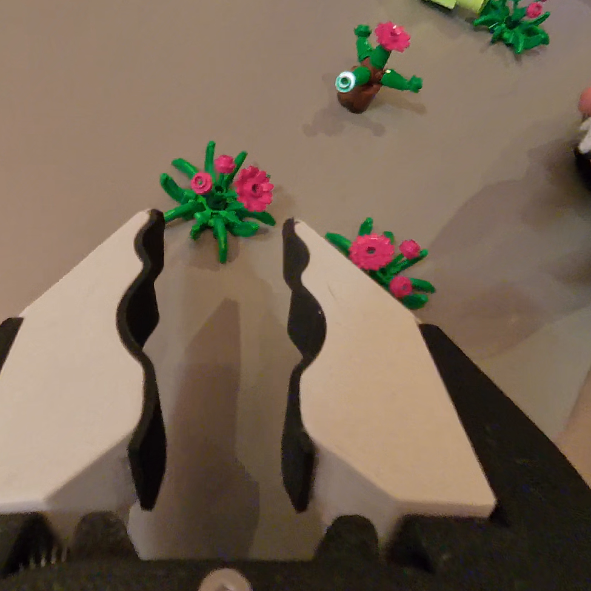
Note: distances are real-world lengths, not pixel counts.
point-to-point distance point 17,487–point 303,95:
7.9 inches
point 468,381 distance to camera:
3.4 inches
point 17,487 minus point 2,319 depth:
-3.2 inches
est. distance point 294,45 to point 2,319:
7.0 inches
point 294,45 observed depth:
9.0 inches
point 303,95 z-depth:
8.6 inches
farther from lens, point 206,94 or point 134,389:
point 206,94
